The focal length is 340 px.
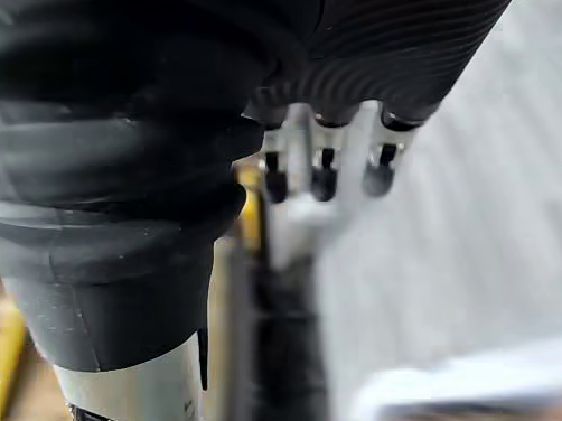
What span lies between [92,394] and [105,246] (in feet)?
0.12

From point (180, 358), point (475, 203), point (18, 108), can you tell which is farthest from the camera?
point (475, 203)

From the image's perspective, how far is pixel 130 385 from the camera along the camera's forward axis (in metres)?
0.07

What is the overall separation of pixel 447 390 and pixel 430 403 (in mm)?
22

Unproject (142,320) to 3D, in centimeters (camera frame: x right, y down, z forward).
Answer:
(-2.6, 2.1, 6.3)

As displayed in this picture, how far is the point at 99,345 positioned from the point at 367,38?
75 millimetres

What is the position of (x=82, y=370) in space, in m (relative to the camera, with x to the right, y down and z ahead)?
(-0.039, 0.032, 0.065)

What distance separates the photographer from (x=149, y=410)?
0.07m

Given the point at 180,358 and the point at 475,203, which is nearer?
the point at 180,358

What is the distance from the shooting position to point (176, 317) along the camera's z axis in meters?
0.07

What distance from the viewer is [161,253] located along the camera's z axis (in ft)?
0.18

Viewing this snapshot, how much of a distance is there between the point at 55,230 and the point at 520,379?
0.24 metres

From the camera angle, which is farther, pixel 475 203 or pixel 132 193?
pixel 475 203

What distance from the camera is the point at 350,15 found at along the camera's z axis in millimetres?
55

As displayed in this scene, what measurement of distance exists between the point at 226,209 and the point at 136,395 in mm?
47

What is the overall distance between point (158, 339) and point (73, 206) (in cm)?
3.2

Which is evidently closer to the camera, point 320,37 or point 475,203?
point 320,37

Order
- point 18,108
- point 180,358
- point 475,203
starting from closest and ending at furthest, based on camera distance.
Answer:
point 18,108 → point 180,358 → point 475,203

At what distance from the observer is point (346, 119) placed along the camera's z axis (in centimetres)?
10.6

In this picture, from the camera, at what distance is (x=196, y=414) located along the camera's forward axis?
0.281 ft

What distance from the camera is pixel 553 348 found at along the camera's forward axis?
19.2 cm

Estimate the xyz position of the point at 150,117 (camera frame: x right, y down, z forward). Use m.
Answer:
(-0.017, -0.012, 0.046)

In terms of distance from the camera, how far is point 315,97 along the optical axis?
0.270ft
